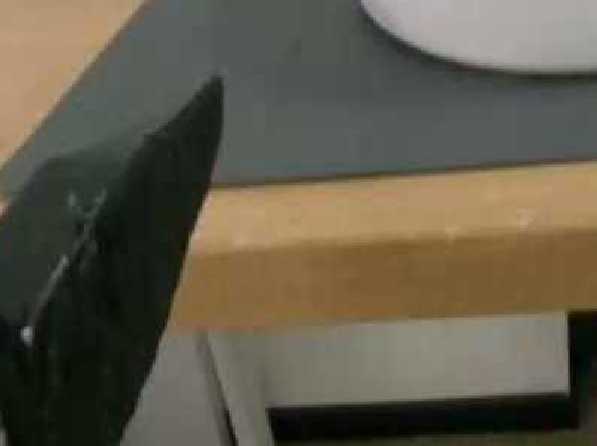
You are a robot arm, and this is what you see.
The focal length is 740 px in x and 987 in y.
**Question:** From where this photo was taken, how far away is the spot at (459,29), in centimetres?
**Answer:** 23.6 centimetres.

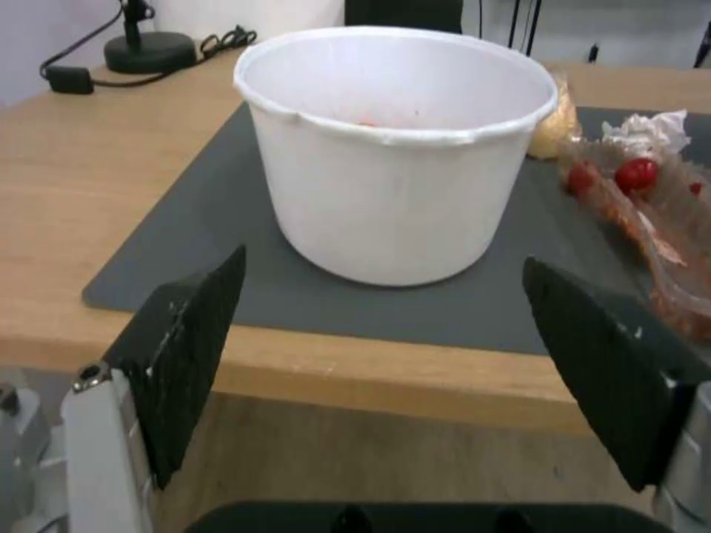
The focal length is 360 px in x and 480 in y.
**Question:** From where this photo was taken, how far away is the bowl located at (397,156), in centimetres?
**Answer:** 18.7 centimetres.

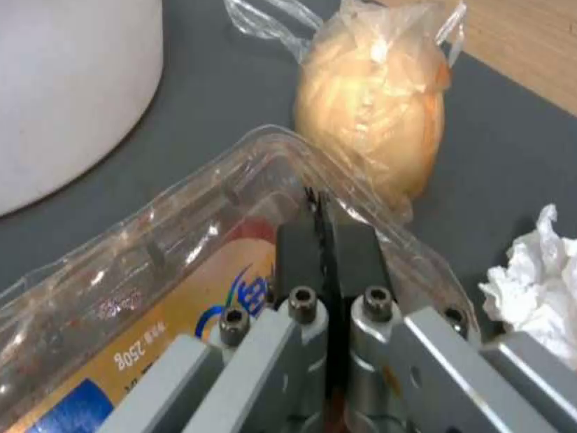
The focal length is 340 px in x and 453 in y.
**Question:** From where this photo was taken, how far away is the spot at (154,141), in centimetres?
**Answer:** 19.4 centimetres.

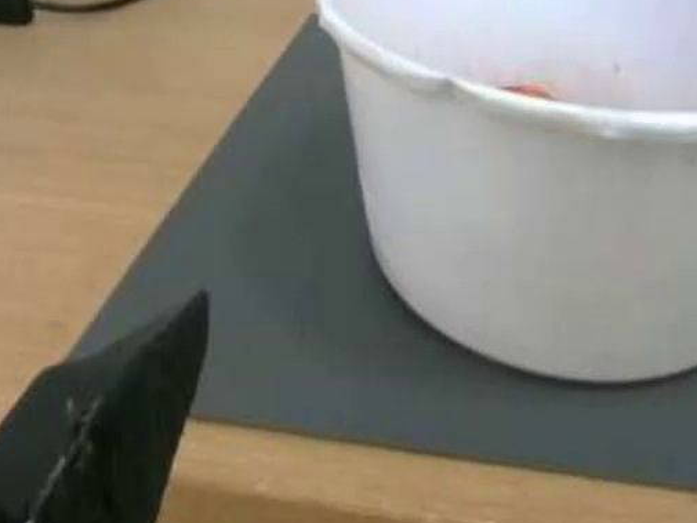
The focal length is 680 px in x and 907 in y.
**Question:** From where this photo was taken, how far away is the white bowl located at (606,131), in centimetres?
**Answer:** 18.8 centimetres.

